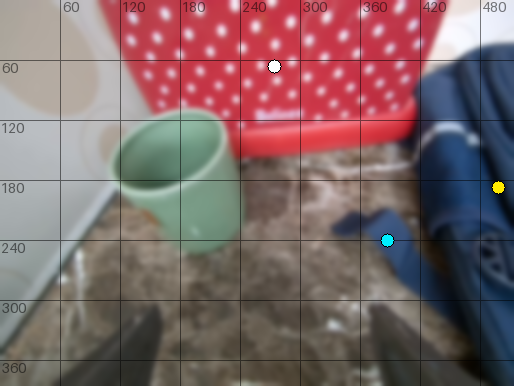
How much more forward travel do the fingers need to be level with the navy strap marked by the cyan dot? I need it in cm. 5.8 cm.
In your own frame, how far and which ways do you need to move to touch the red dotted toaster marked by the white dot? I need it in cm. 0.9 cm right, 9.3 cm up, 12.7 cm forward.
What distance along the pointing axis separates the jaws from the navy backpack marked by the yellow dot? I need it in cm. 7.6 cm.
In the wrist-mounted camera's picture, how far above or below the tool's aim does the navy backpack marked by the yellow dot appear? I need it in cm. 2.2 cm up.
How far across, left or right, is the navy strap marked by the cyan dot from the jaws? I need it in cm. 8.7 cm right.
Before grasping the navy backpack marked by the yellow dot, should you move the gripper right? Yes.
